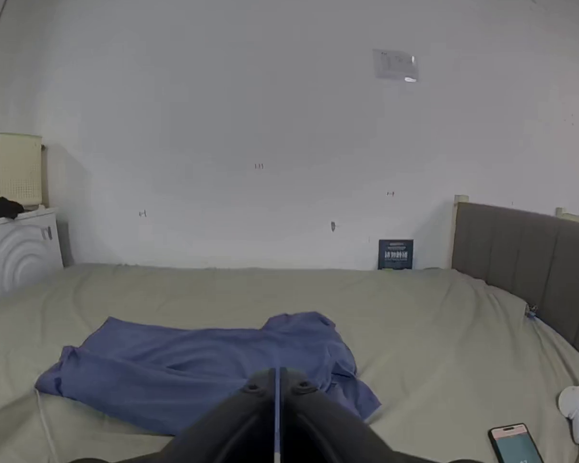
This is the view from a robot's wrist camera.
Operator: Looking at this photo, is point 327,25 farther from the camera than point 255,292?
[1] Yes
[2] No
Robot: 1
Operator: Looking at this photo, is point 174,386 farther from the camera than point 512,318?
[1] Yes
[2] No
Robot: 2
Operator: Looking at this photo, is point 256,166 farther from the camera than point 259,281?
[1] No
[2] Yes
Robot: 2
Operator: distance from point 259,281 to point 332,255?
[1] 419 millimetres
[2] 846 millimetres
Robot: 1
